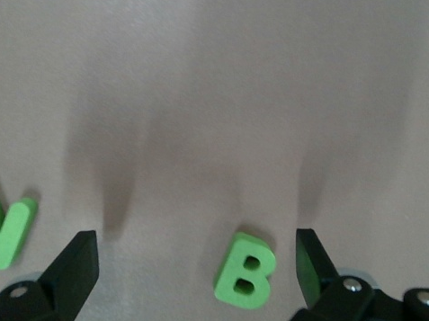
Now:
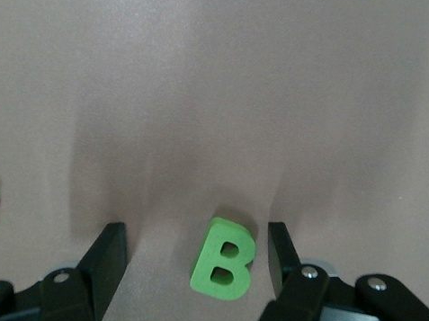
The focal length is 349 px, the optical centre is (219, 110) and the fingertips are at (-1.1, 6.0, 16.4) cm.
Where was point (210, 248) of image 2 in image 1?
[234, 261]
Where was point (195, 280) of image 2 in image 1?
[219, 291]
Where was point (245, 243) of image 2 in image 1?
[266, 256]
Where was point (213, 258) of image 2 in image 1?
[236, 270]
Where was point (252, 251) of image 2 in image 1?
[272, 264]
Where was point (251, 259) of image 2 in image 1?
[271, 271]
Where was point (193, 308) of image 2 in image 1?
[217, 316]
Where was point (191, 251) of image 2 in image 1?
[214, 262]
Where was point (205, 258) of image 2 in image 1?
[229, 270]
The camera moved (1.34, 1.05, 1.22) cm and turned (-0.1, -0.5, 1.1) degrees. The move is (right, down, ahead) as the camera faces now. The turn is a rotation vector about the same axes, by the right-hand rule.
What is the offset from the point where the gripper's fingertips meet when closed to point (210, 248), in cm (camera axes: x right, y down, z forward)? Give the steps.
Same point in image 1: (234, 261)
Lens distortion: small
With the camera's turn undone = (234, 261) rotated by (0.1, 0.5, -1.1) degrees = (240, 260)
Disparity in x = 240 - 210 = 30 px
Pixels from centre = 240 - 219 = 21 px
Depth = (focal length · move right - pixels from centre · move ahead) / disparity = (349 · 1.34 - 21 · 1.22) / 30 = (467.66 - 25.62) / 30 = 442.04 / 30 = 14.7 cm
Right of the camera = (x - centre x) · depth / focal length = (210 - 219) · 14.7 / 349 = -0.4 cm
Down from the camera = (y - centre y) · depth / focal length = (248 - 110) · 14.7 / 349 = 5.8 cm
Offset = (right, down, depth) - fingertips = (-0.4, 5.8, 14.7) - (-1.1, 6.0, 16.4) = (0.7, -0.2, -1.7) cm
Would the fingertips close on that exact spot? yes
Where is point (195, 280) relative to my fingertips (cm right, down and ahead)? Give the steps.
Same point in image 1: (219, 291)
Lens distortion: small
With the camera's turn undone = (219, 291) rotated by (0.1, 0.5, -1.1) degrees = (226, 290)
Disparity in x = 226 - 195 = 31 px
Pixels from centre = 226 - 219 = 7 px
Depth = (focal length · move right - pixels from centre · move ahead) / disparity = (349 · 1.34 - 7 · 1.22) / 31 = (467.66 - 8.54) / 31 = 459.12 / 31 = 14.8 cm
Right of the camera = (x - centre x) · depth / focal length = (195 - 219) · 14.8 / 349 = -1.0 cm
Down from the camera = (y - centre y) · depth / focal length = (280 - 110) · 14.8 / 349 = 7.2 cm
Offset = (right, down, depth) - fingertips = (-1.0, 7.2, 14.8) - (-1.1, 6.0, 16.4) = (0.1, 1.2, -1.6) cm
Would the fingertips close on that exact spot? maybe
